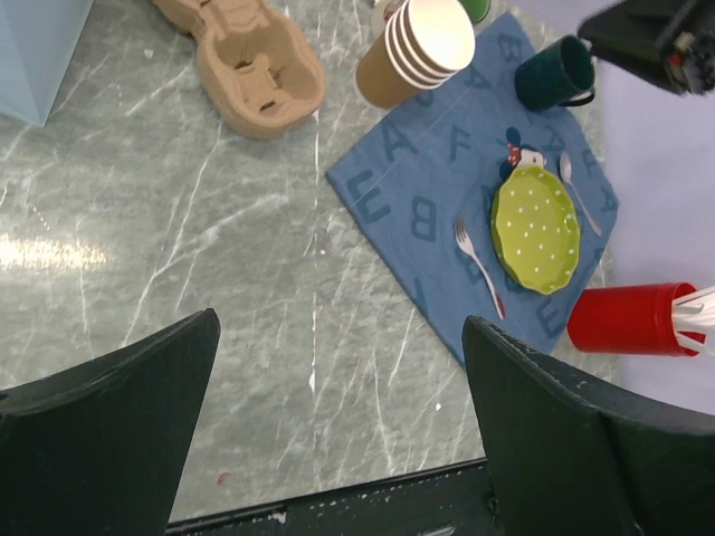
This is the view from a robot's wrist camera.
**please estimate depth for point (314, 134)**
19.6 inches

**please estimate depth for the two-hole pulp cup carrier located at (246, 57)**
16.8 inches

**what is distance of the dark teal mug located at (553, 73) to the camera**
25.1 inches

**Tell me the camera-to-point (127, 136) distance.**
15.6 inches

